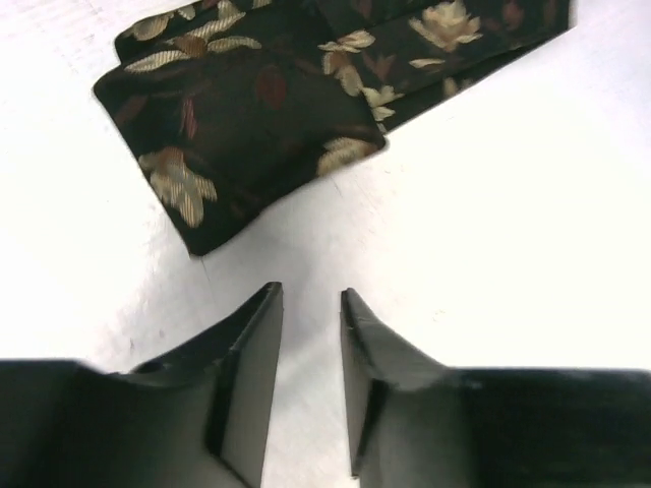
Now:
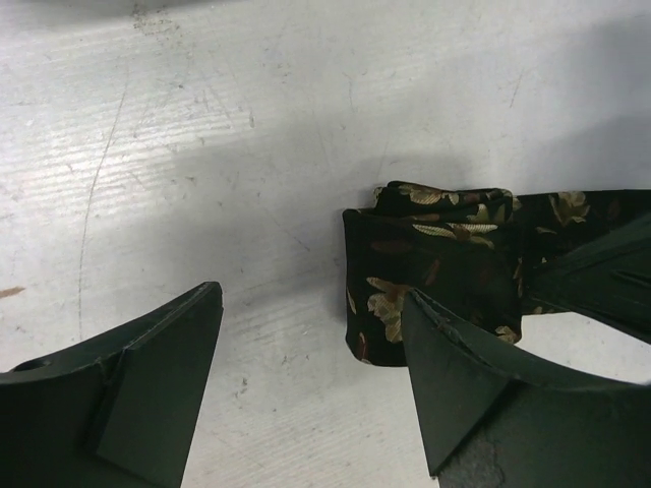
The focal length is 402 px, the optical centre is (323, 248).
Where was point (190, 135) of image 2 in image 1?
out of view
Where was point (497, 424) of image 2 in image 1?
on the gripper
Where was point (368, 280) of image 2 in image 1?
moved
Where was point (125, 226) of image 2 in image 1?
out of view
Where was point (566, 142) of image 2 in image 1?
out of view
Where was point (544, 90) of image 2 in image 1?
out of view
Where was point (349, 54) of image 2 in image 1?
out of view
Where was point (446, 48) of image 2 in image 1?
out of view
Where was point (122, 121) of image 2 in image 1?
out of view
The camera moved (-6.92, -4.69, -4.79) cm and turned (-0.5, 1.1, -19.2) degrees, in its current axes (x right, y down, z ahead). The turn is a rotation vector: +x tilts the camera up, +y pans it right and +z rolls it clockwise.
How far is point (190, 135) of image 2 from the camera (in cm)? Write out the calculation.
In image 1: out of view, so can't triangulate
Depth ≈ 17.7 cm
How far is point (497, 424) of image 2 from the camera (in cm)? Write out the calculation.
In image 1: it moves with the camera, so can't triangulate
Depth ≈ 6.6 cm
